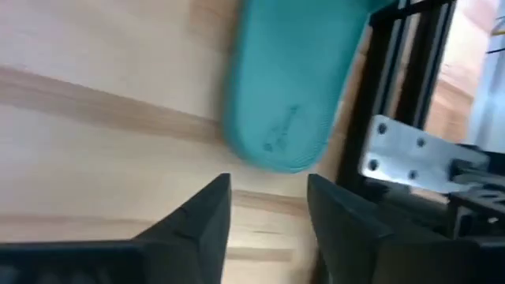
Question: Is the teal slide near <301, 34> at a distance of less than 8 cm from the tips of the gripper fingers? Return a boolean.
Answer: False

